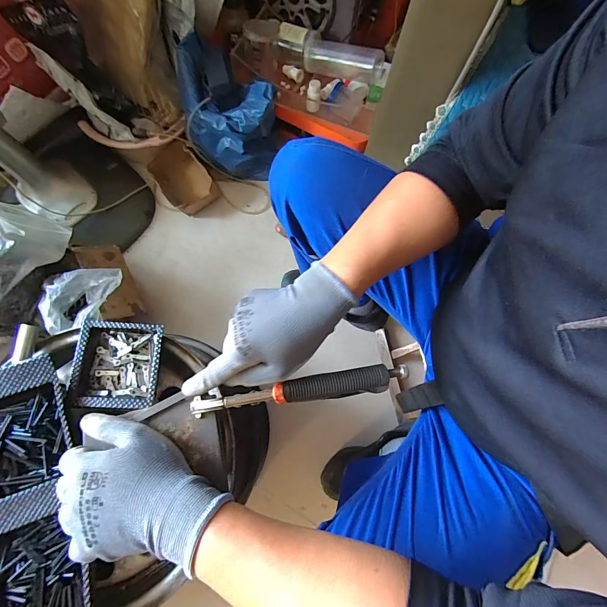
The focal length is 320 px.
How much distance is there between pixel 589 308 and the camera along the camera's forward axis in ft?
0.581

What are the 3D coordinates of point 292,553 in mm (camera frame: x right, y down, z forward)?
(-8, 183, 234)

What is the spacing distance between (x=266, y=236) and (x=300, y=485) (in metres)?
0.619

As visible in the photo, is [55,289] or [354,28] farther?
[354,28]

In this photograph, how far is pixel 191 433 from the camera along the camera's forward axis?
0.314 metres

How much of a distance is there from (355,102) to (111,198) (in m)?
0.696

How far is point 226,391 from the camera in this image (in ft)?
1.102

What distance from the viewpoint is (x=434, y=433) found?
422 millimetres

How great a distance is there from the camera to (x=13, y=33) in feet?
2.355

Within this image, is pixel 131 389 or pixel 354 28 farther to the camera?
pixel 354 28

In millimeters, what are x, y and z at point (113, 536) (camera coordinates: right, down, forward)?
(-154, 189, 259)

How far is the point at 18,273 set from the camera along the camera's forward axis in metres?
0.608

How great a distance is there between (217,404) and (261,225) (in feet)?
2.085

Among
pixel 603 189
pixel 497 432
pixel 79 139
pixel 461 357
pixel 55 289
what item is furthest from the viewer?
pixel 79 139

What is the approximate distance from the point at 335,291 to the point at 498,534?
314 millimetres

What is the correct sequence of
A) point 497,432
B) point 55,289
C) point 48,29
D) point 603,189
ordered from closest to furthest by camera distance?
point 603,189 → point 497,432 → point 55,289 → point 48,29

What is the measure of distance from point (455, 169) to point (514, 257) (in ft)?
0.396

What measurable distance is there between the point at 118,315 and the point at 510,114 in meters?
0.727

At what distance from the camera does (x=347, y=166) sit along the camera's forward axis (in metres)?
0.396

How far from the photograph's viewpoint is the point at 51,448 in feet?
1.284

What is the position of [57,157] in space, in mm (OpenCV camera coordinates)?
(-612, -364, 797)

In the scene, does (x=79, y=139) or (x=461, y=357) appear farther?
(x=79, y=139)

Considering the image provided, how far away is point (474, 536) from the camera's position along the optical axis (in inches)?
12.94
